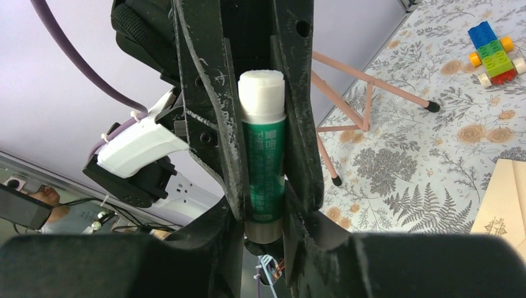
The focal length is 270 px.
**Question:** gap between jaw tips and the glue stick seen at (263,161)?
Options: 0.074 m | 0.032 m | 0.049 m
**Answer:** 0.049 m

